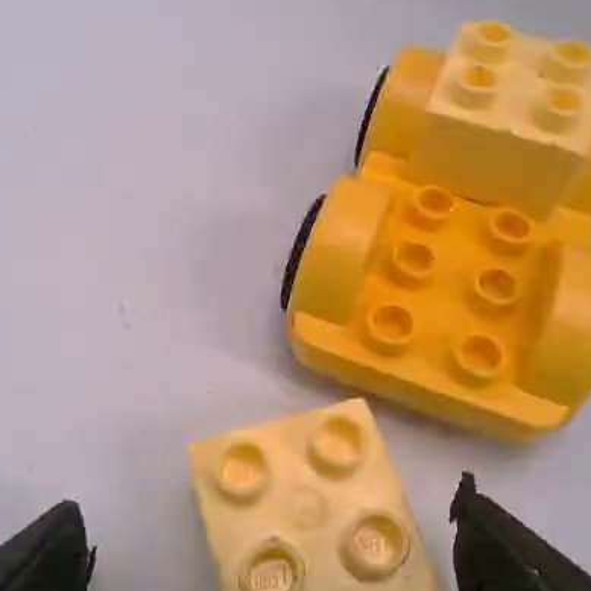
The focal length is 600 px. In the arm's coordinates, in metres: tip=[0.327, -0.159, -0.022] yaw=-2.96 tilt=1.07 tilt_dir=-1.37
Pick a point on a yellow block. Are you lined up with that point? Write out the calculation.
Yellow block: at (328, 552)
Spot straight below the gripper: (271, 529)
Gap right in the picture ≈ 0.008 m
Gap up in the picture ≈ -0.005 m
Picture right, in the arm's axes = (cos(yaw), sin(yaw)) = (cos(-2.96), sin(-2.96)) = (-0.984, -0.181)
Picture up, in the arm's axes = (-sin(yaw), cos(yaw)) = (0.181, -0.984)
Move = gap right × picture right + gap up × picture up = 0.008 × (-0.984, -0.181) + (-0.005) × (0.181, -0.984) = (-0.009, 0.003) m
New position = tip + move = (0.327, -0.159) + (-0.009, 0.003) = (0.318, -0.156) m
Length of the move = √((-0.009)² + 0.003²) = 0.009 m
Lined up (within 0.02 m)? 0.009 < 0.02, so yes
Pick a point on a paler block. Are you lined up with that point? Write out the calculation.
Paler block: at (509, 113)
Spot straight below the gripper: (271, 529)
Gap right in the picture ≈ 0.047 m
Gap up in the picture ≈ 0.073 m
Picture right, in the arm's axes = (cos(yaw), sin(yaw)) = (cos(-2.96), sin(-2.96)) = (-0.984, -0.181)
Picture up, in the arm's axes = (-sin(yaw), cos(yaw)) = (0.181, -0.984)
Move = gap right × picture right + gap up × picture up = 0.047 × (-0.984, -0.181) + 0.073 × (0.181, -0.984) = (-0.033, -0.080) m
New position = tip + move = (0.327, -0.159) + (-0.033, -0.080) = (0.294, -0.239) m
Length of the move = √((-0.033)² + (-0.080)²) = 0.087 m
Lined up (within 0.02 m)? 0.087 ≥ 0.02, so no
